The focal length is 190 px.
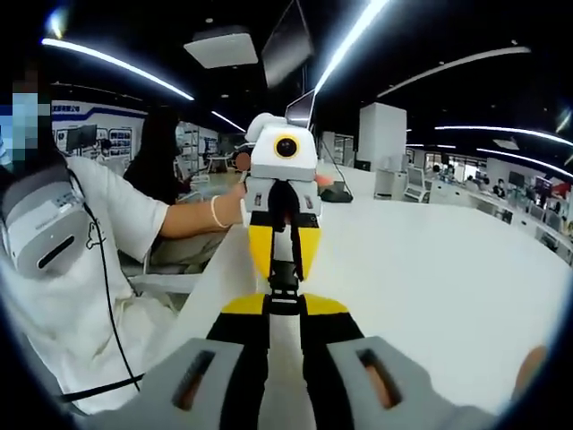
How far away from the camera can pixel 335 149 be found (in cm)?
529.6

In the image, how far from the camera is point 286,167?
179 mm

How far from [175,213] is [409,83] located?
4519mm

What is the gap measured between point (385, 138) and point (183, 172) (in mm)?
4457

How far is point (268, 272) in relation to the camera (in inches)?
5.27

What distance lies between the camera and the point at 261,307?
93 mm

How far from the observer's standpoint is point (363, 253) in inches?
9.84

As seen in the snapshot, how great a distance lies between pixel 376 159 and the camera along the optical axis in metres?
4.170

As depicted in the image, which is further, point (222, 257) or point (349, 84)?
point (349, 84)

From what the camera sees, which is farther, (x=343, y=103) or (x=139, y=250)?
(x=343, y=103)

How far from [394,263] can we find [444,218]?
398mm

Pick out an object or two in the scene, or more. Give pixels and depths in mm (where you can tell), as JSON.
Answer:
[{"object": "white shirt", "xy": [98, 269]}, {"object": "buckle", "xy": [284, 280], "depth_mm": 130}]

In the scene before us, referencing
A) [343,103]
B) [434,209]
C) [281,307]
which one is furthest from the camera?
[343,103]

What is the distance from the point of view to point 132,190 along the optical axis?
1.026 feet

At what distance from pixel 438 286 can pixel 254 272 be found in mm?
224

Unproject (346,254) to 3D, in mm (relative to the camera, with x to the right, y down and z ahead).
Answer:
(84, 55, 249)

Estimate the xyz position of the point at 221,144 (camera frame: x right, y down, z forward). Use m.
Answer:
(-2.030, -2.243, 5.508)

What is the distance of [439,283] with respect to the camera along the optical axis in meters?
0.164
